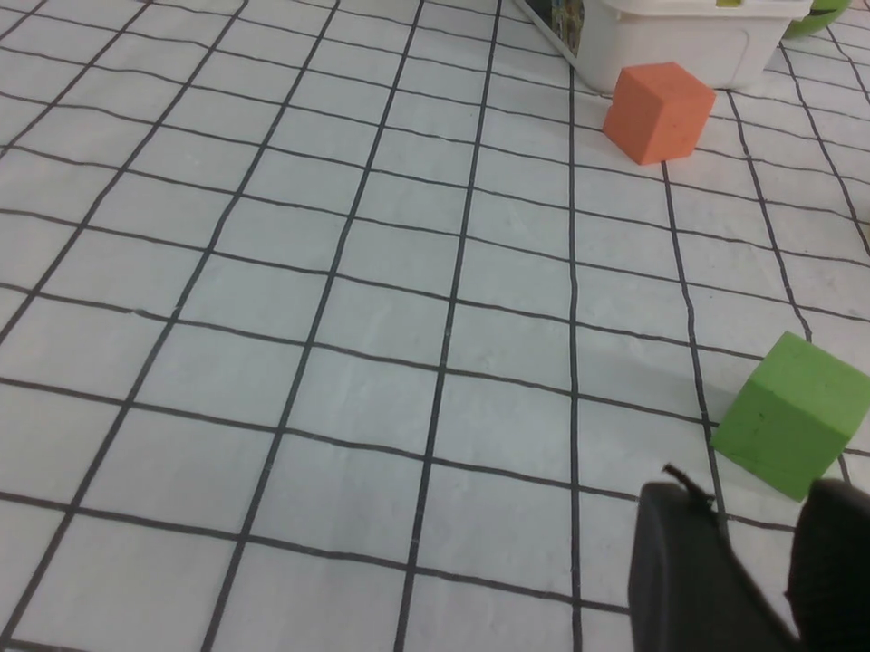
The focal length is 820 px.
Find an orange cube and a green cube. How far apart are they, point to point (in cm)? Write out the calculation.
Orange cube: pixel (657, 111), depth ≈ 39.7 cm
Green cube: pixel (793, 411), depth ≈ 25.4 cm
Gap in the image plane ≈ 13.2 cm
Depth gap = 39.7 − 25.4 = 14.3 cm
Total distance = √(gap in the image plane² + depth gap²) = √(13.2² + 14.3²) = 19.5 cm
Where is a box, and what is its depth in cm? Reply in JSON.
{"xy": [680, 36], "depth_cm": 44.0}
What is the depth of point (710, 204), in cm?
40.4
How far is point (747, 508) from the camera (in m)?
0.266
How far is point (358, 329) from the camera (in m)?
0.299
